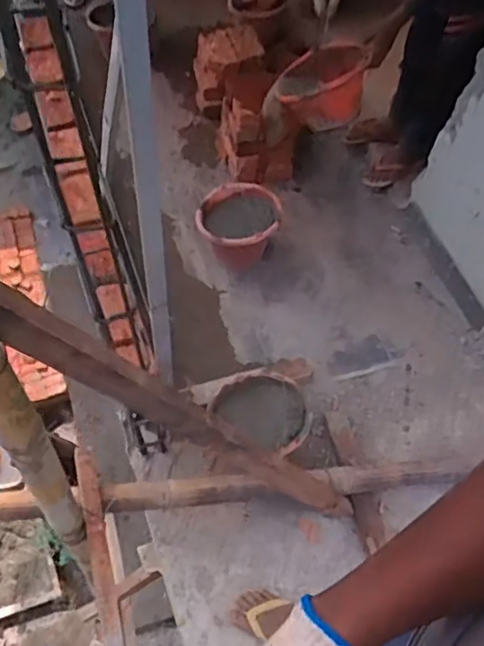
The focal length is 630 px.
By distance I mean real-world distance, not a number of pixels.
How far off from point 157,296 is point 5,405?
640mm

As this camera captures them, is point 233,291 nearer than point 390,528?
No

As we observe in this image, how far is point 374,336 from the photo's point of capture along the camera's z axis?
5.801 ft

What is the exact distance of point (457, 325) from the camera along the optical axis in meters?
1.78

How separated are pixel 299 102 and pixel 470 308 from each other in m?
0.73

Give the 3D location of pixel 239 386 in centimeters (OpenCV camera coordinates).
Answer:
(-0.7, 15.4, 151.1)

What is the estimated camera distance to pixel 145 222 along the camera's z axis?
1264 mm

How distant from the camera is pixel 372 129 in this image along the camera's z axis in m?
2.11

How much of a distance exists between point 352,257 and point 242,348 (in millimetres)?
474

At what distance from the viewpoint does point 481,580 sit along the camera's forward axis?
0.41 meters

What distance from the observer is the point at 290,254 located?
1.96 m

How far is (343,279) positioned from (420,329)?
275 millimetres

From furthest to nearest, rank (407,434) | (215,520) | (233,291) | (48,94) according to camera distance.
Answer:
(48,94) → (233,291) → (407,434) → (215,520)

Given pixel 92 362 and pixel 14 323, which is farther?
pixel 92 362

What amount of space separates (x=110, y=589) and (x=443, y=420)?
96.1cm

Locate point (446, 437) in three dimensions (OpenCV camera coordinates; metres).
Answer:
(0.534, 0.299, 1.664)

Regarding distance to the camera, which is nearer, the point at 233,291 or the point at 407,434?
the point at 407,434

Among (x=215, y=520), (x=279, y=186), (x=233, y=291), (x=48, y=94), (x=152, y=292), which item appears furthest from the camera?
(x=48, y=94)

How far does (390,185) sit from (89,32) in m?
1.23

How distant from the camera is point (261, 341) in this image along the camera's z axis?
178.4 cm

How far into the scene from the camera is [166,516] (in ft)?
4.86

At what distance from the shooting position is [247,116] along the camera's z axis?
1.96m

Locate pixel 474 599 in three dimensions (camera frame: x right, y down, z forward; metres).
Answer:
(0.153, 0.182, 0.411)
